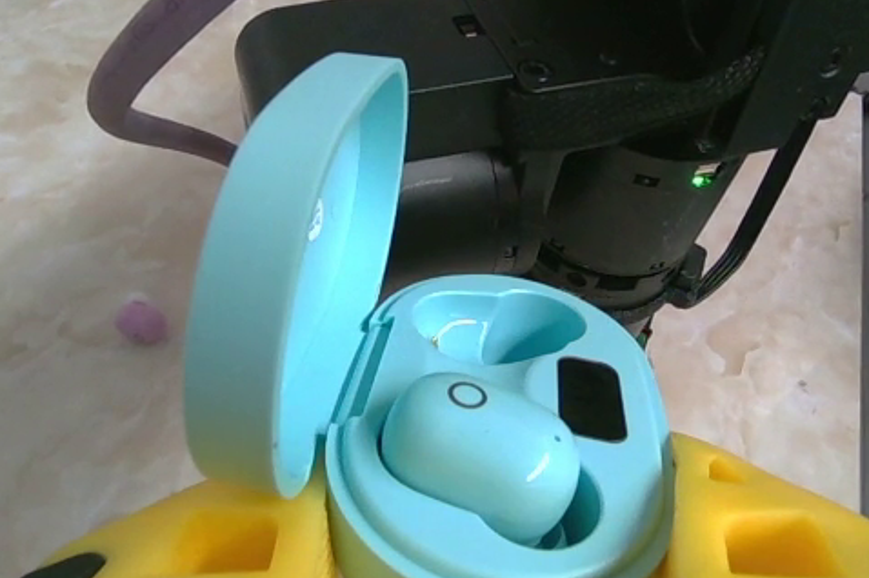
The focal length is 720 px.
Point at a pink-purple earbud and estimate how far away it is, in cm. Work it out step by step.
Location: (142, 318)
Edge pixels: (123, 305), (160, 342)
Apparent size = sqrt((160 - 123)^2 + (342 - 305)^2) = 52 px
True size: about 2.3 cm
Distance = focal length * true size / apparent size = 720 * 2.3 / 52 = 31.8 cm
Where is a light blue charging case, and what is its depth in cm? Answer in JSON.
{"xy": [637, 535], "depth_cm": 7.0}
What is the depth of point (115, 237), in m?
0.362
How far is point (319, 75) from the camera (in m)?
0.075
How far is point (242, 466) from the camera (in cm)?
6.5
